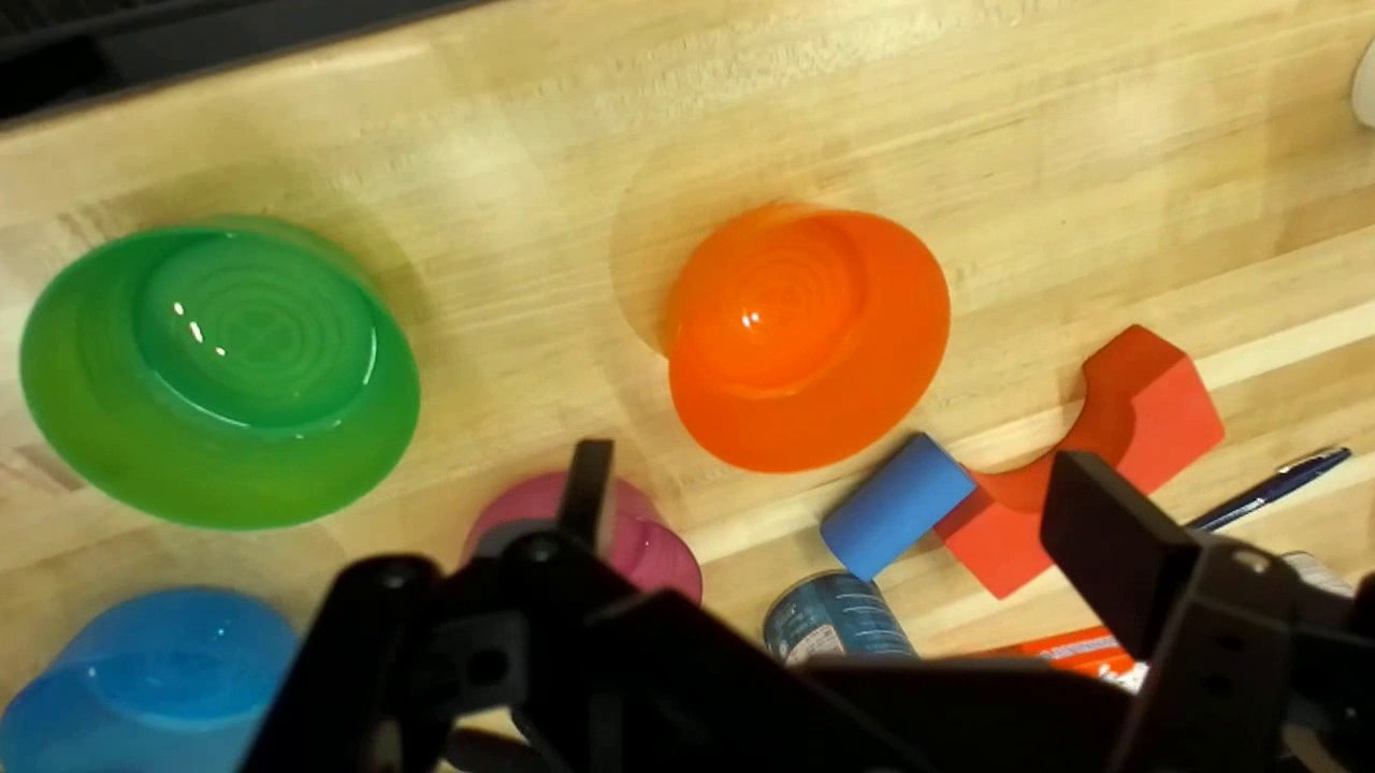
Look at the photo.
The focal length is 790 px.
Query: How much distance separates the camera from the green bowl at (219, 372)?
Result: In this image, the depth of the green bowl at (219, 372) is roughly 30.4 centimeters.
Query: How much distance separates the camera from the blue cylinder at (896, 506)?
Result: In this image, the depth of the blue cylinder at (896, 506) is roughly 39.3 centimeters.
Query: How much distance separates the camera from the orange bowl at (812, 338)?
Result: In this image, the depth of the orange bowl at (812, 338) is roughly 36.3 centimeters.
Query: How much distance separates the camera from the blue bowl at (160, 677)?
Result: In this image, the depth of the blue bowl at (160, 677) is roughly 37.5 centimeters.
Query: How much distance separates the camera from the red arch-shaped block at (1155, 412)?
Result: In this image, the depth of the red arch-shaped block at (1155, 412) is roughly 39.5 centimeters.
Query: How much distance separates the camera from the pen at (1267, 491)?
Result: In this image, the depth of the pen at (1267, 491) is roughly 51.7 centimeters.
